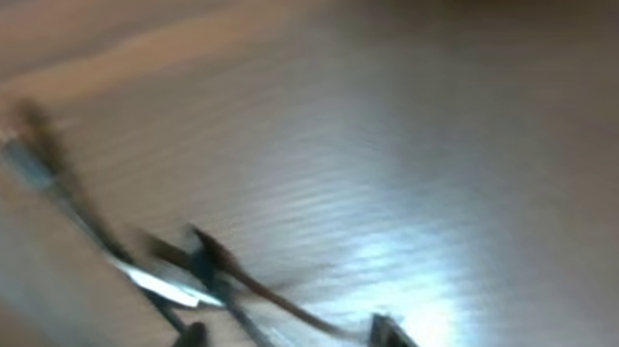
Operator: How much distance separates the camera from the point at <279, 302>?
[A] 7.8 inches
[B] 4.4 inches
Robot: [A]
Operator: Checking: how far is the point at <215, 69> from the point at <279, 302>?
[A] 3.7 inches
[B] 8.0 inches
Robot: [A]
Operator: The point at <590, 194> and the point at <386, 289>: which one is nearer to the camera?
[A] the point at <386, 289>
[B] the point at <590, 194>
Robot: [B]
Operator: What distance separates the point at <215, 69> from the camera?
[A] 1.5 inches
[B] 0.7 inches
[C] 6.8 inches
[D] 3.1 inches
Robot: [C]
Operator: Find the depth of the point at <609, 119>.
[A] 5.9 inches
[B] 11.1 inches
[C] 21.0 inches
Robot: [A]
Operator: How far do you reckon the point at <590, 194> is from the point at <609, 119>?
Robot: 0.9 inches
